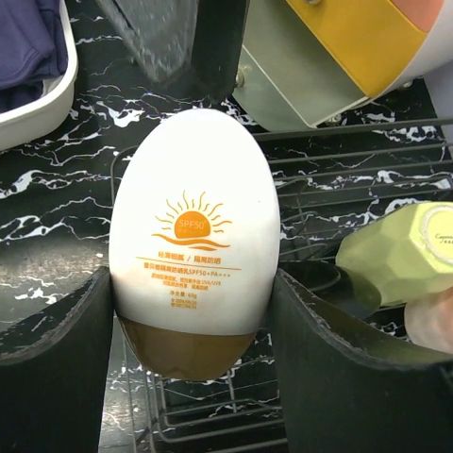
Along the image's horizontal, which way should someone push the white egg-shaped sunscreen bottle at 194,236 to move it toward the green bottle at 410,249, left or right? Right.
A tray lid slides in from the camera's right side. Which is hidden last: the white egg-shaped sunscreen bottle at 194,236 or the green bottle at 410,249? The white egg-shaped sunscreen bottle.
